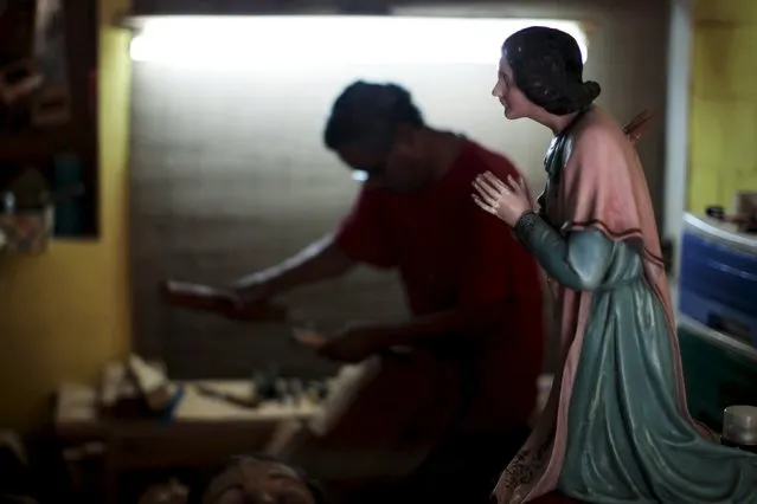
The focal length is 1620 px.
At its longest, the light fixture at column 329, row 40 measures roughly 3.7 ft.
For the red object in hand at column 218, row 302, the width is 0.2 ft.
Measured along its longest side, the red object in hand at column 218, row 302 is about 1.1 ft.
The depth of the red object in hand at column 218, row 302 is 13.3 ft.
